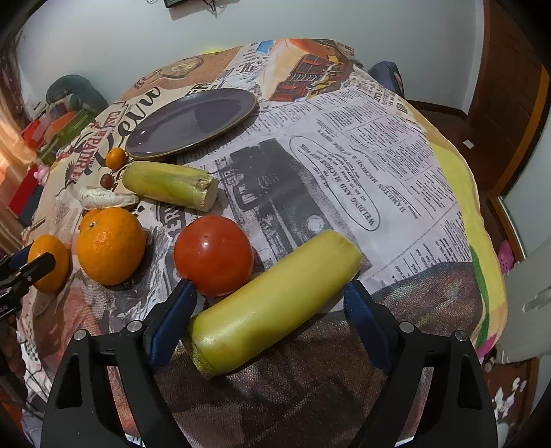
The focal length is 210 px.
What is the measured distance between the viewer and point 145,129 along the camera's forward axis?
10.48 inches

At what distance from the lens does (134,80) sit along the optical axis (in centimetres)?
97.3

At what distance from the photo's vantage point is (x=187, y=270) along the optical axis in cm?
11.0

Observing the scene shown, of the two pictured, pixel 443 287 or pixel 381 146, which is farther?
pixel 381 146

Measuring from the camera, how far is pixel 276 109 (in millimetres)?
250

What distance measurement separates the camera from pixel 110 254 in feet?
0.382

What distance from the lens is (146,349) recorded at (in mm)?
61

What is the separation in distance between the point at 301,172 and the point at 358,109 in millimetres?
146

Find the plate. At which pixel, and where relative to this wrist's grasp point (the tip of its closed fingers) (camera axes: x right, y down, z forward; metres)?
(191, 122), offset (-0.112, -0.187, 0.135)

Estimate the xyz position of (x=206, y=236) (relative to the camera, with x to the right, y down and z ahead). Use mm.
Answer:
(-33, 4, 111)

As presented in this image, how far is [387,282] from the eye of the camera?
0.397 ft

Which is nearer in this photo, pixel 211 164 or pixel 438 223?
pixel 438 223

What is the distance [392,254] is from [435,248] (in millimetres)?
39

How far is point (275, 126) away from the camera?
0.756ft

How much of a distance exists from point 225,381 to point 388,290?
4.45 inches

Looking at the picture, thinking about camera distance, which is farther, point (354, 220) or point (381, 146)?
point (381, 146)

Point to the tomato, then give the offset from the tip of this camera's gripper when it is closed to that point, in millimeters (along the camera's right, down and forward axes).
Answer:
[212, 255], offset (-30, -23, -21)

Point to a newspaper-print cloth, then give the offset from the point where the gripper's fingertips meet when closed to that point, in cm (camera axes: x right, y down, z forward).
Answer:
[362, 165], offset (8.4, -9.4, 4.6)

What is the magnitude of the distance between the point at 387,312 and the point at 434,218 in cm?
10.8

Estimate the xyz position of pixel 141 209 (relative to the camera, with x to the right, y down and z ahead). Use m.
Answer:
(-0.129, -0.019, 0.188)
